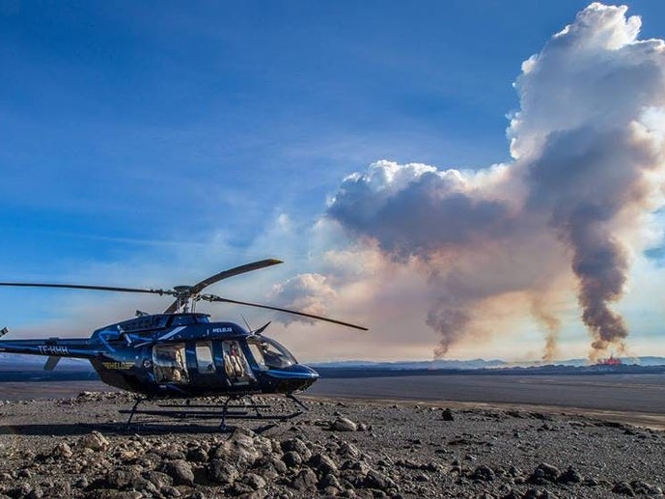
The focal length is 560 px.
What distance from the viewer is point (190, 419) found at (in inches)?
812

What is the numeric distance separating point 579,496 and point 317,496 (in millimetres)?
5148

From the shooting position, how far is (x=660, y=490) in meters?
11.5

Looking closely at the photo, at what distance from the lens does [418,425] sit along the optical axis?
20.8 metres

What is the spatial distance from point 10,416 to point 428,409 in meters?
18.2

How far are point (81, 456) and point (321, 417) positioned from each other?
11845 millimetres

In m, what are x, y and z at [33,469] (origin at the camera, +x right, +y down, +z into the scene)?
(-5.75, 4.23, 10.73)

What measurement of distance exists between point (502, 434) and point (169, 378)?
11.1 m

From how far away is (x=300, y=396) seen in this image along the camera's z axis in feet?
136

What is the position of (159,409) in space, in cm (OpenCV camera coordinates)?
(-709, 659, 2298)

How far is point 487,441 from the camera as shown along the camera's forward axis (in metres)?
16.9

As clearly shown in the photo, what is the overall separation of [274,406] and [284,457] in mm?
14790

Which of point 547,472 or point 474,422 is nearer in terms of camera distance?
point 547,472

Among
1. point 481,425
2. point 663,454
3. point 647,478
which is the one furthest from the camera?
point 481,425

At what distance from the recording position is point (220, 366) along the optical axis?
1788cm

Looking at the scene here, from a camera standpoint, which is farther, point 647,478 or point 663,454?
point 663,454

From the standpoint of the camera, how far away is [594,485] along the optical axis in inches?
455

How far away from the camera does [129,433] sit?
16781 millimetres

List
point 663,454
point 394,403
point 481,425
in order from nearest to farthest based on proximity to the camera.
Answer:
point 663,454, point 481,425, point 394,403

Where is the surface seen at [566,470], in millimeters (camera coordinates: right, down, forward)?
(5179, 4914, 12486)

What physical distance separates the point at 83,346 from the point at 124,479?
10347mm

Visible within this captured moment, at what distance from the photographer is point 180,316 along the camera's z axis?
18400 mm

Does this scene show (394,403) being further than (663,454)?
Yes
